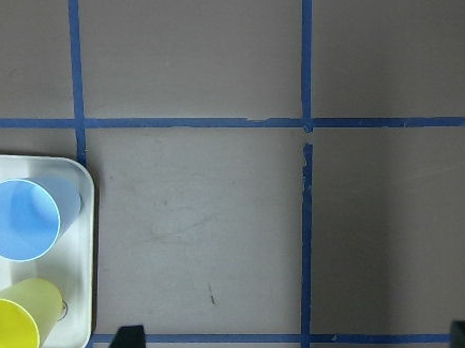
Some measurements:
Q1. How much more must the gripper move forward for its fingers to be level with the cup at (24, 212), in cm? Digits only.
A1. 33.8

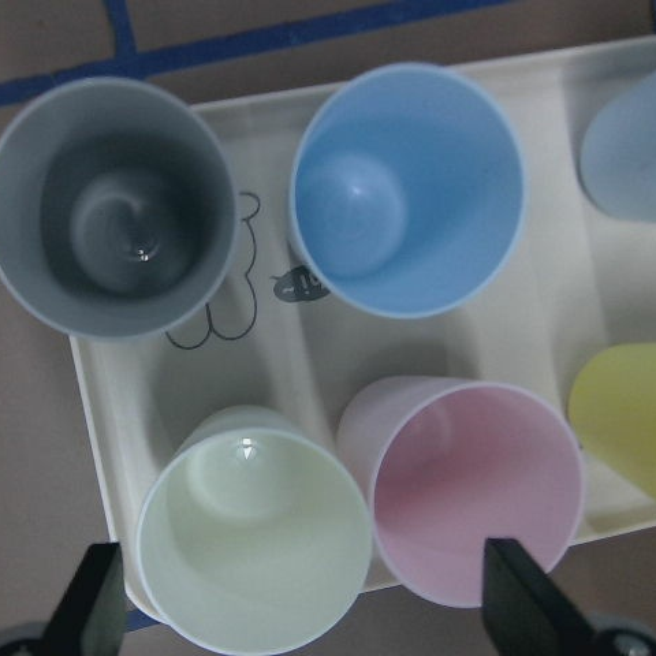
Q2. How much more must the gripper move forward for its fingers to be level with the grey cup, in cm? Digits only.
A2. 11.4

